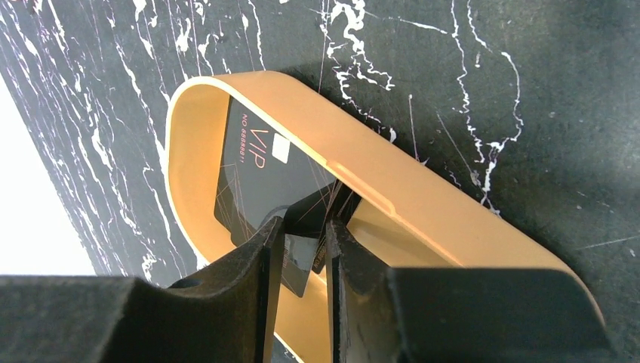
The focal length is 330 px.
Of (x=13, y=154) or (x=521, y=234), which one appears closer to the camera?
(x=521, y=234)

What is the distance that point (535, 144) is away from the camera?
10.3 centimetres

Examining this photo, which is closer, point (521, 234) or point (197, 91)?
point (521, 234)

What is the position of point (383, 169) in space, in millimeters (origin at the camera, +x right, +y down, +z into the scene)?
(20, -5, 107)

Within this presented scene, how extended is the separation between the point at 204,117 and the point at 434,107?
0.329ft

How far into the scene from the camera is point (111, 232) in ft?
1.346

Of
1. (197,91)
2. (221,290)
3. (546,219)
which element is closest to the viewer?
(221,290)

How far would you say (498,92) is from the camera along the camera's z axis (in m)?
0.104

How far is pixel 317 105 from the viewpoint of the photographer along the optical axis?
12.7 cm

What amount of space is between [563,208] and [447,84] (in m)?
0.055

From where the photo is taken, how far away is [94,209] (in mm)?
420

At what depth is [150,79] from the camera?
0.227 meters

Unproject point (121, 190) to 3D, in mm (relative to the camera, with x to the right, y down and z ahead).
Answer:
(-207, 6, 337)

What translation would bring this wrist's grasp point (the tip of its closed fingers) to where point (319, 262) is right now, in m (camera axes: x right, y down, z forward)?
(0.007, 0.023, 0.024)

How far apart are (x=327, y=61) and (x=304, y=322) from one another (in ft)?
0.407

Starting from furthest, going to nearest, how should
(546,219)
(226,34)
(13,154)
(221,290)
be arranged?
(13,154) > (226,34) > (546,219) > (221,290)

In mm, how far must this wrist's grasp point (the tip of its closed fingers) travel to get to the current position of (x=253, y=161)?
37

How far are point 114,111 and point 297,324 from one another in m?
0.245

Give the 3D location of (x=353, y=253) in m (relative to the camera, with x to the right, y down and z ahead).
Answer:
(0.010, 0.020, 0.096)

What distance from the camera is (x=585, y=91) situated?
92 millimetres

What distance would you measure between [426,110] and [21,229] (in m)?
0.659

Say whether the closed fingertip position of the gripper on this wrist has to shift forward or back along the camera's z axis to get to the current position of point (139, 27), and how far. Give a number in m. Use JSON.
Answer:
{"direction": "forward", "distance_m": 0.064}

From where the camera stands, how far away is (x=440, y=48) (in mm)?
110

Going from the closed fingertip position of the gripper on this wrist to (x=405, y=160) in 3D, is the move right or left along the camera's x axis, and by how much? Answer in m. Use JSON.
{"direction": "right", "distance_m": 0.038}

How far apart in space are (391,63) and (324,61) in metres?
0.031

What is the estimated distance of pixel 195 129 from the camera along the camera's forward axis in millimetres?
155

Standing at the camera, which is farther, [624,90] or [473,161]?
[473,161]
